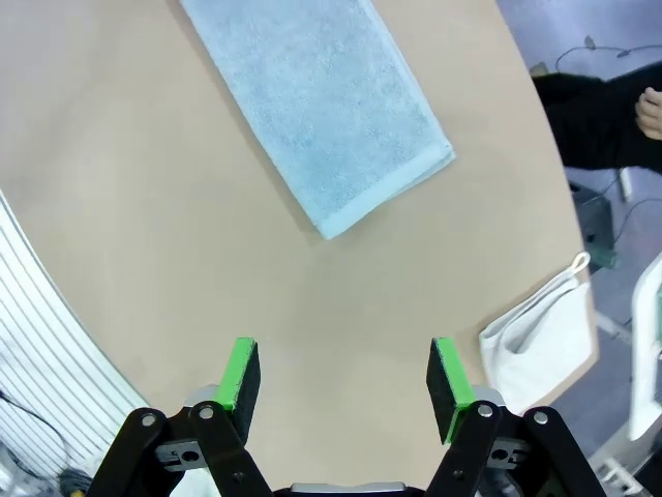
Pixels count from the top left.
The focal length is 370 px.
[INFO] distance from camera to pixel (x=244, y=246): 365 mm
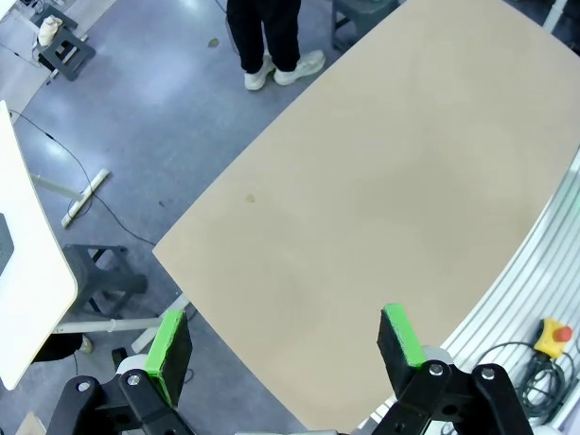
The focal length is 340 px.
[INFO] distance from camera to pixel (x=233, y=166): 776 mm
